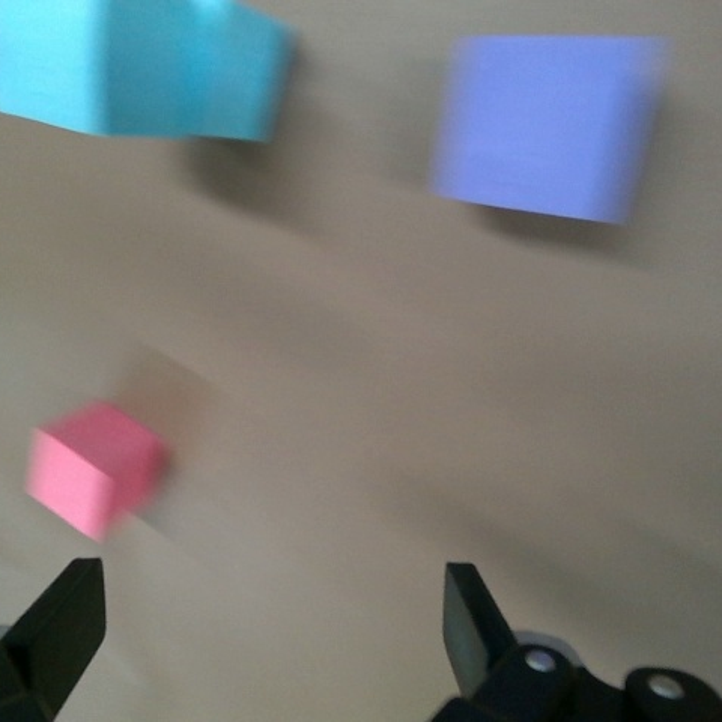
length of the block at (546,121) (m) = 0.09
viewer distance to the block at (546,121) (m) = 0.21
